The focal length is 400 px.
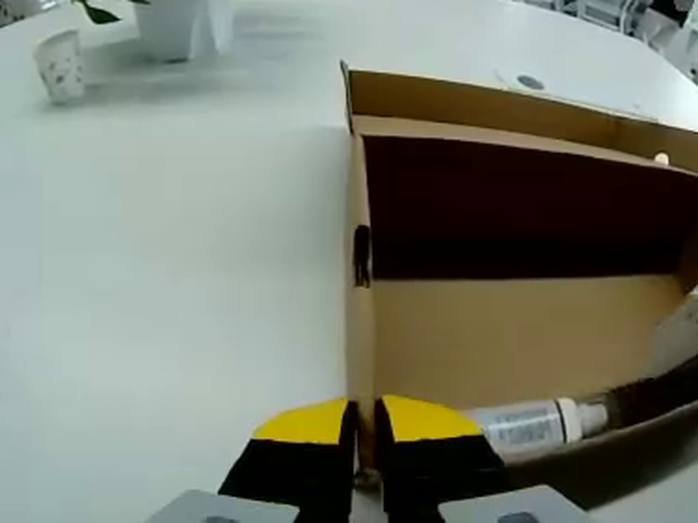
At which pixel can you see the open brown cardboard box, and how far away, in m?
(542, 322), 0.229 m

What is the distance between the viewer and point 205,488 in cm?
16.4

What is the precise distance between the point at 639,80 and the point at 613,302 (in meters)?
0.631

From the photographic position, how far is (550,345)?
21.9 cm

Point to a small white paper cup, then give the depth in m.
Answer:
(60, 66), 0.341 m

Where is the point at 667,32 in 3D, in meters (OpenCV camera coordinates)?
(2.798, -1.949, 2.151)

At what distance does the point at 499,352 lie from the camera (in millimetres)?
216

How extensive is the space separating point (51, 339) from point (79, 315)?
0.028 meters

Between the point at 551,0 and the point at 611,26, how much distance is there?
828 mm

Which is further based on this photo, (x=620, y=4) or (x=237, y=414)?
(x=620, y=4)

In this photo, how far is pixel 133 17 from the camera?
1.952 ft

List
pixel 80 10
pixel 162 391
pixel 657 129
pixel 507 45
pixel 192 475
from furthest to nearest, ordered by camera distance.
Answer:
pixel 80 10 > pixel 507 45 > pixel 657 129 > pixel 162 391 > pixel 192 475

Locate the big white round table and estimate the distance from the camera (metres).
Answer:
[95,267], 0.240 metres

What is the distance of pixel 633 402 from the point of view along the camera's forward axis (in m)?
0.173

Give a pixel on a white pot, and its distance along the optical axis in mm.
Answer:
[181, 21], 393 mm

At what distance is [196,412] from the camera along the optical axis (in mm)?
189

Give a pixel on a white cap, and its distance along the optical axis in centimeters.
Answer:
(570, 421), 16.3 centimeters

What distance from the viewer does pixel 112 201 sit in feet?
0.916

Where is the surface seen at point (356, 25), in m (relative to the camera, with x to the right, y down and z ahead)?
(0.008, -0.374, 0.546)

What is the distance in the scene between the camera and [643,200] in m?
0.219

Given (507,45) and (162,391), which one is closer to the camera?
(162,391)

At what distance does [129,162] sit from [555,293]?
1.193 feet
